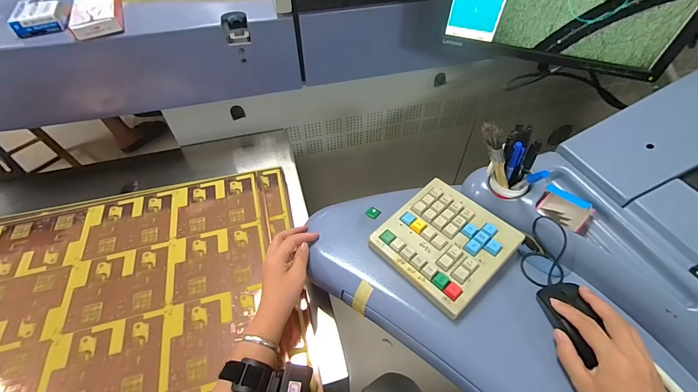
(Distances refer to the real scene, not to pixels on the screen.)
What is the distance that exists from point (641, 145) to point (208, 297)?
0.671m

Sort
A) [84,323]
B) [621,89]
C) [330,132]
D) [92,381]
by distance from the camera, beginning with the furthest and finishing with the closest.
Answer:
[330,132]
[621,89]
[84,323]
[92,381]

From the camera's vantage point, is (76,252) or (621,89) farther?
(621,89)

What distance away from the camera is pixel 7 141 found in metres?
1.245

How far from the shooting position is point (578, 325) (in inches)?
14.63

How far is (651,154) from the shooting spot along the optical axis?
459 millimetres

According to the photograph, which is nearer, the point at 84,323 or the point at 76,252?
the point at 84,323

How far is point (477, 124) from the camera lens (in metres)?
1.029

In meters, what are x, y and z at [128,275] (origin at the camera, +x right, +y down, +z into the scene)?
(-0.351, 0.126, 0.522)

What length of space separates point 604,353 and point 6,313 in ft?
2.534

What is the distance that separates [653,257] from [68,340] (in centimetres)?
78.0

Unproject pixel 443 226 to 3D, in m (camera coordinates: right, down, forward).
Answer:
(0.137, 0.044, 0.478)

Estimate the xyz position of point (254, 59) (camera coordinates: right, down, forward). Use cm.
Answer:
(-19.1, -27.6, 66.3)

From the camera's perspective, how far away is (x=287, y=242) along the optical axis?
480mm

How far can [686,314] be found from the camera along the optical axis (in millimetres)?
370

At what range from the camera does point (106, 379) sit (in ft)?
1.404

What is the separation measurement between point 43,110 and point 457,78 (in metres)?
1.201

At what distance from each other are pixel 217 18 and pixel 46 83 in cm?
67.3

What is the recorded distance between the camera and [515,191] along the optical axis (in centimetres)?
49.7

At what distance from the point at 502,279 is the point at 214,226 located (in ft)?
1.549

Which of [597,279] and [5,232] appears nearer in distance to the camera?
[597,279]

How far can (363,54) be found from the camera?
715mm

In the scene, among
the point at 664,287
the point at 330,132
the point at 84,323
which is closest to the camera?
the point at 664,287
